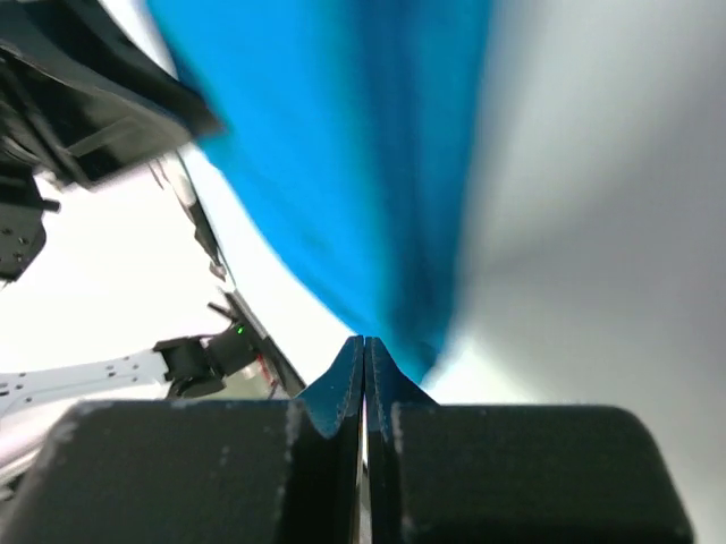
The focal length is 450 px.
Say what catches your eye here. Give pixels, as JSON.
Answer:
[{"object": "blue cloth", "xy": [342, 149]}]

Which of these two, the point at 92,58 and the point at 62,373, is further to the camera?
the point at 62,373

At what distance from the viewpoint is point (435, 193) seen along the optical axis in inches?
5.03

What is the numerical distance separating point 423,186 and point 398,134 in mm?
17

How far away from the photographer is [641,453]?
3.0 cm

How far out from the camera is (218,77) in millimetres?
203

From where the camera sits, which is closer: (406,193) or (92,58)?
(406,193)

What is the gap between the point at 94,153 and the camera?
0.241 m

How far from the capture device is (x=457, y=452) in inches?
1.22

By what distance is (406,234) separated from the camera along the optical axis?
14.0 cm

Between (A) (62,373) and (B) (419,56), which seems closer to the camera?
(B) (419,56)

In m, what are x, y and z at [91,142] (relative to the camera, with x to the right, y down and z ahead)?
(-0.150, -0.072, 0.238)

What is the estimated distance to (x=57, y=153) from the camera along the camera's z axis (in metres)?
0.243

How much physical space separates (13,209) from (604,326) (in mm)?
397

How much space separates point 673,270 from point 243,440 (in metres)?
0.099

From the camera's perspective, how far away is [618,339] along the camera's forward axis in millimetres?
116

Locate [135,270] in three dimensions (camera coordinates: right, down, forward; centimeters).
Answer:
(-47.7, -0.9, 90.4)

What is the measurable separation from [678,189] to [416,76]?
61 mm
